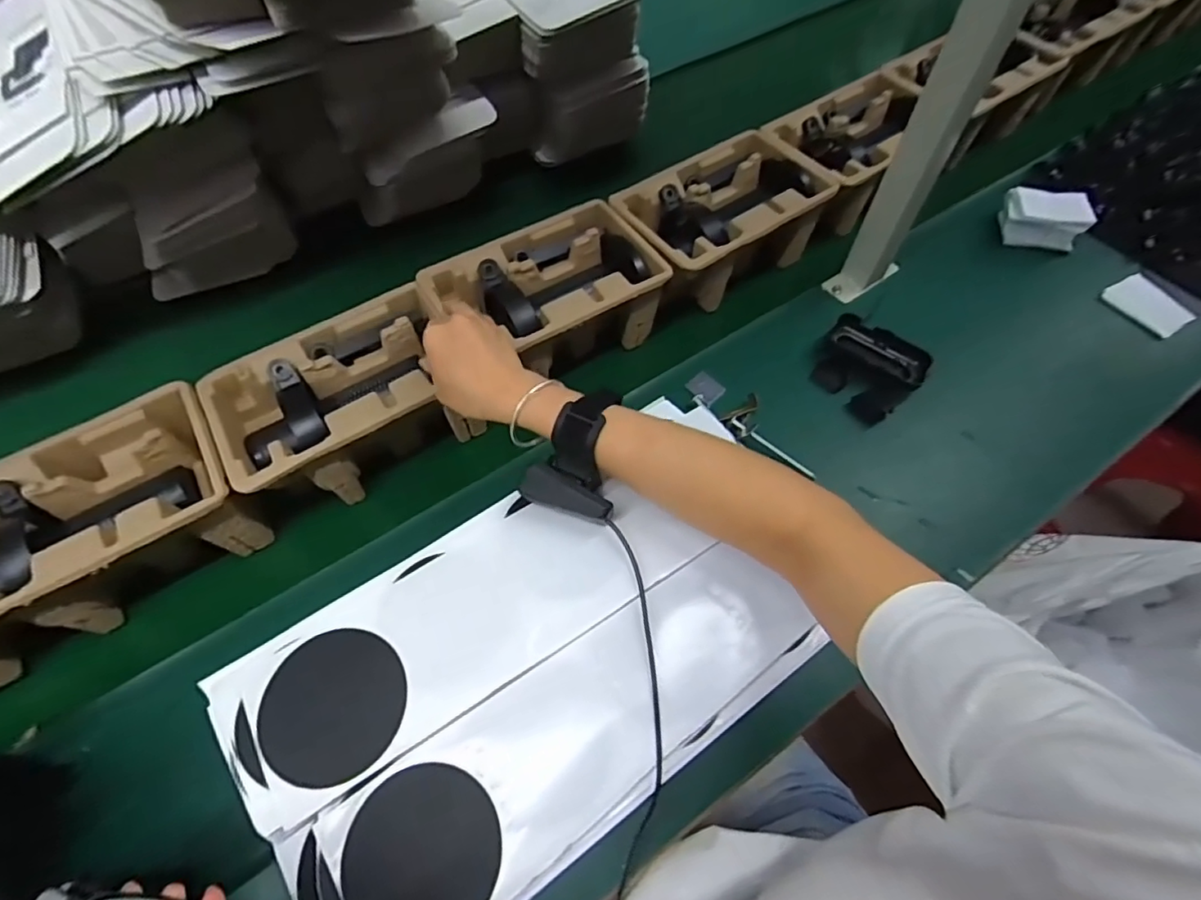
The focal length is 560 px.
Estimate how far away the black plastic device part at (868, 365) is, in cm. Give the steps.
Opposite edges: (827, 332), (908, 397)
True span ≈ 11.3 cm
Apparent span = sqrt((908 - 827)^2 + (397 - 332)^2) = 104 px
Distance = focal length * true span / apparent span = 560 * 11.3 / 104 = 60.8 cm
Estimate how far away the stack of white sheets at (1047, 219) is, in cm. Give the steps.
Opposite edges: (998, 214), (1094, 224)
True span ≈ 12.0 cm
Apparent span = sqrt((1094 - 998)^2 + (224 - 214)^2) = 97 px
Distance = focal length * true span / apparent span = 560 * 12.0 / 97 = 69.3 cm
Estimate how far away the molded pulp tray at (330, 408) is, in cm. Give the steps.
Opposite edges: (203, 412), (424, 314)
True span ≈ 23.4 cm
Apparent span = sqrt((424 - 203)^2 + (412 - 314)^2) = 242 px
Distance = focal length * true span / apparent span = 560 * 23.4 / 242 = 54.1 cm
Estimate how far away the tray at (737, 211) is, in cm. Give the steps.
Opposite edges: (665, 289), (838, 188)
True span ≈ 23.7 cm
Apparent span = sqrt((838 - 665)^2 + (289 - 188)^2) = 200 px
Distance = focal length * true span / apparent span = 560 * 23.7 / 200 = 66.4 cm
